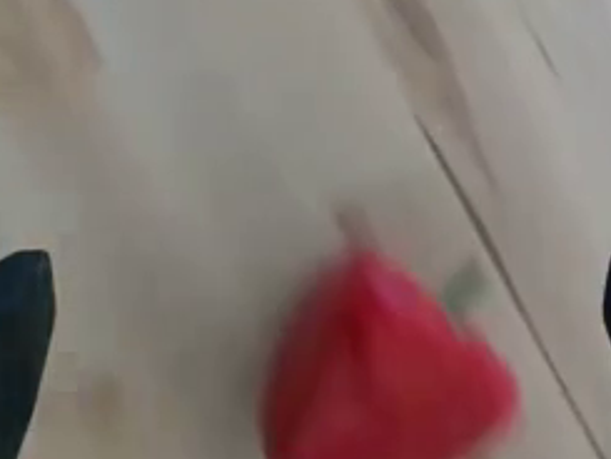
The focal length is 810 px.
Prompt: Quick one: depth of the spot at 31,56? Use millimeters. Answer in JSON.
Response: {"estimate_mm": 265}

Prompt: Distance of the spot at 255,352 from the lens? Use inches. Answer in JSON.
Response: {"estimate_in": 10.8}

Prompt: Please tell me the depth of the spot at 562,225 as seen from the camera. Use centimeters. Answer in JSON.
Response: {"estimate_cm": 29.7}

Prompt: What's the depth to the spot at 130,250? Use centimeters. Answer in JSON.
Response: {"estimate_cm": 26.8}

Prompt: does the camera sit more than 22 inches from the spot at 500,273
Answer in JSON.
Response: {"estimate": false}

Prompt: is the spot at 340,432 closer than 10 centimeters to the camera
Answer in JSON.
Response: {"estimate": false}

